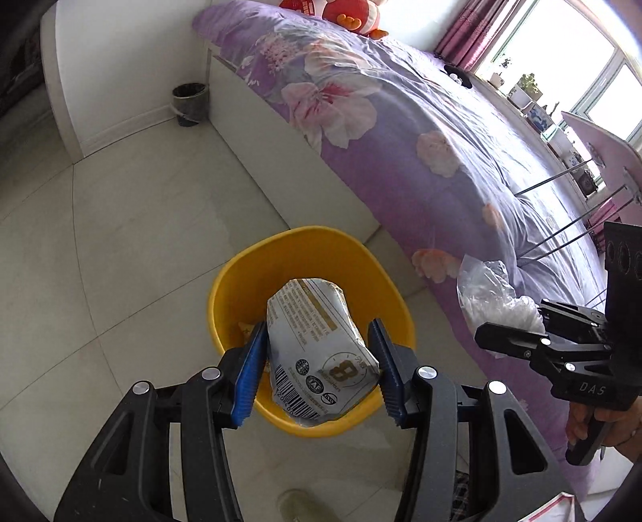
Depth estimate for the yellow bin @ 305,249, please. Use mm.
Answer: 324
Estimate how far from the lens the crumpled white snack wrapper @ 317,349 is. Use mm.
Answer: 88
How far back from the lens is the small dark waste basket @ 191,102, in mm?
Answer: 708
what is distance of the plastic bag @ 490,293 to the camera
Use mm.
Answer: 140
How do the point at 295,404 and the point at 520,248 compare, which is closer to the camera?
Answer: point at 295,404
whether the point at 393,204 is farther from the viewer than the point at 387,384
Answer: Yes.
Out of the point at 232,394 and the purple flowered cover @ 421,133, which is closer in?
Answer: point at 232,394
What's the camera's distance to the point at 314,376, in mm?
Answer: 83
